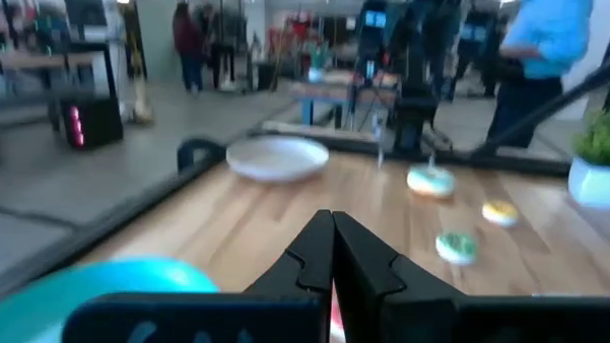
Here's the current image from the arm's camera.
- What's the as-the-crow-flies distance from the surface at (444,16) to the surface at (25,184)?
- About 3206 mm
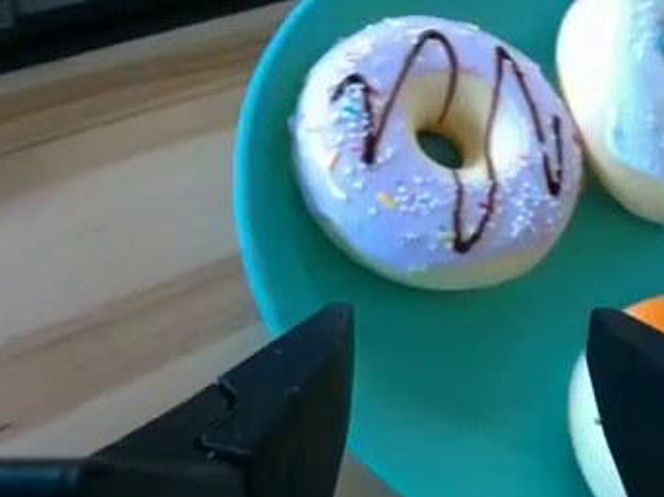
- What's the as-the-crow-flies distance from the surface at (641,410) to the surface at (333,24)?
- About 140 mm
